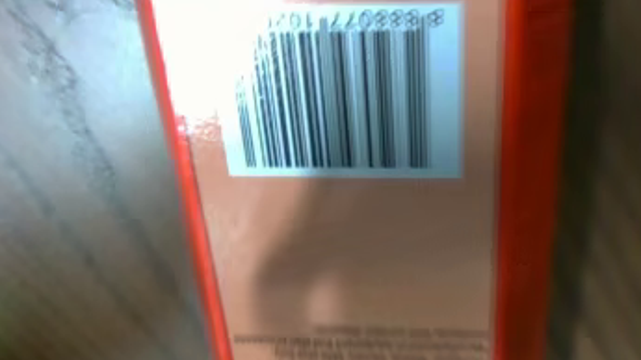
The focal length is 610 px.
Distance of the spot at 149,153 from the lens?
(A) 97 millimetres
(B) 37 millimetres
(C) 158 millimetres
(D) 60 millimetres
(C) 158 millimetres

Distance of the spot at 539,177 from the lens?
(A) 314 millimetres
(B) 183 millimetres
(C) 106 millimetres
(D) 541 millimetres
(C) 106 millimetres

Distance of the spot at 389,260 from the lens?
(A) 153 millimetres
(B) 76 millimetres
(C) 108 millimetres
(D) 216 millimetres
(C) 108 millimetres

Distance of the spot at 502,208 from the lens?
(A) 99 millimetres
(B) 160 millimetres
(A) 99 millimetres

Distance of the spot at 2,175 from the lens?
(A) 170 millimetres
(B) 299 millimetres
(A) 170 millimetres

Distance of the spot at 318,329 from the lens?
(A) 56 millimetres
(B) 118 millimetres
(B) 118 millimetres

